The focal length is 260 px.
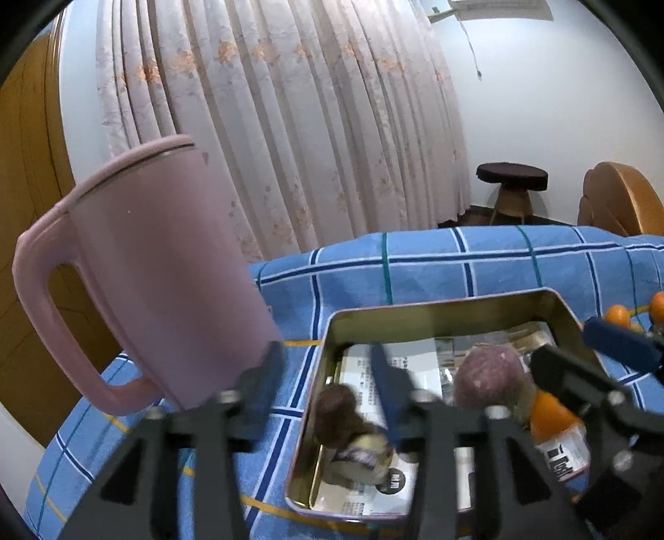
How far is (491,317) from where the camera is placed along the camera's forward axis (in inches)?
7.06

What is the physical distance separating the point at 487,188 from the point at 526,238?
2325 mm

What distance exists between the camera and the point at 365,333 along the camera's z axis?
21.1 centimetres

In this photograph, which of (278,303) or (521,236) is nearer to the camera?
(521,236)

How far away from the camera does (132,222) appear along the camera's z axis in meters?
0.11

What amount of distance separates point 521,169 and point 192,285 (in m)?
2.16

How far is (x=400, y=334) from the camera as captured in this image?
0.677 ft

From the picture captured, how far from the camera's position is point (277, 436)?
0.17m

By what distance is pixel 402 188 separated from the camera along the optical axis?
1.29 meters

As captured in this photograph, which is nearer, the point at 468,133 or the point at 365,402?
the point at 365,402

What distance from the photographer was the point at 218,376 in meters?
0.17

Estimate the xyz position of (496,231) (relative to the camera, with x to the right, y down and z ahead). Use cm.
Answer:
(18.0, -5.5, 21.7)

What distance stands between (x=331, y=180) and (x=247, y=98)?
1.617ft

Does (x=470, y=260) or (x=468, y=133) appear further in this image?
(x=468, y=133)

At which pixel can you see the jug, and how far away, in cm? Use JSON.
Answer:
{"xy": [166, 266], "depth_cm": 13.5}

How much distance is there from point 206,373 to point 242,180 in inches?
28.99

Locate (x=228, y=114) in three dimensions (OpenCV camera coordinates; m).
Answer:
(-0.321, -0.566, 0.668)

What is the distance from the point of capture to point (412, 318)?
0.19 metres
